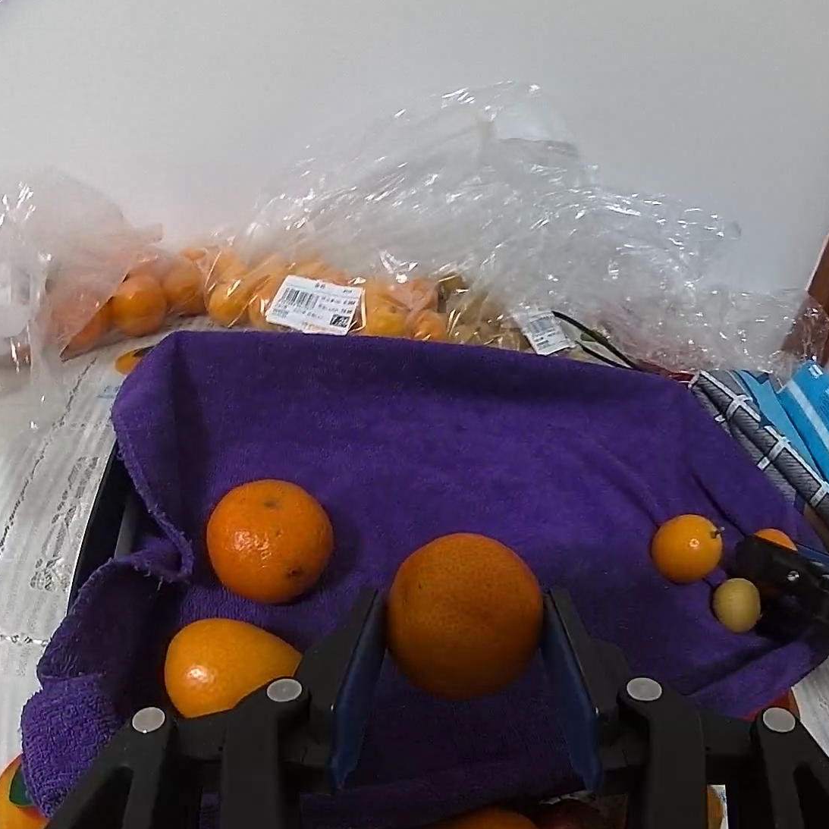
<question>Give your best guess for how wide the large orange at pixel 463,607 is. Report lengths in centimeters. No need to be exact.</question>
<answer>About 4 cm, judging by the image.</answer>
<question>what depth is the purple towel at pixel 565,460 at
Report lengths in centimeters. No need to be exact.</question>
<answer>That's 25 cm.</answer>
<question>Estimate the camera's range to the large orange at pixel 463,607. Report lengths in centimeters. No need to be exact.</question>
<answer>The large orange at pixel 463,607 sits about 11 cm away.</answer>
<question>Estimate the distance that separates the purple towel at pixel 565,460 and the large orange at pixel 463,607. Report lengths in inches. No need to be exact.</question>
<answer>Close to 6 in.</answer>
